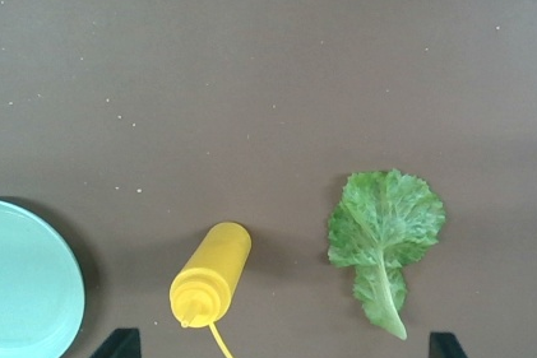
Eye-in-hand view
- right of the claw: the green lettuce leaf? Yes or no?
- Yes.
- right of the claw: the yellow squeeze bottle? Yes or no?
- No.
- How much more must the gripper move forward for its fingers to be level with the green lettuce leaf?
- 331 mm.
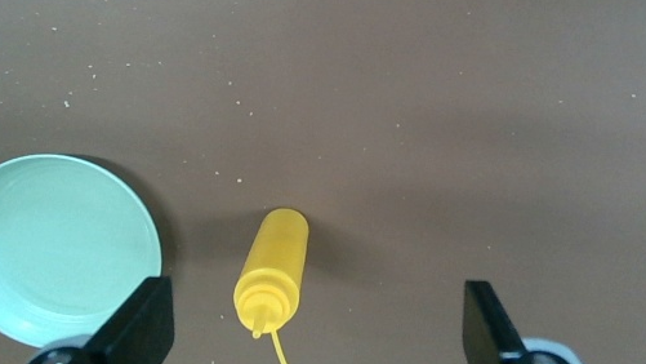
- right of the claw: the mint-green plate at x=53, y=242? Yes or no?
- No.
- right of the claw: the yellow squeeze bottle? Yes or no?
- No.
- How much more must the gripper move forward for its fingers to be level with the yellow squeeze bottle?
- 181 mm.
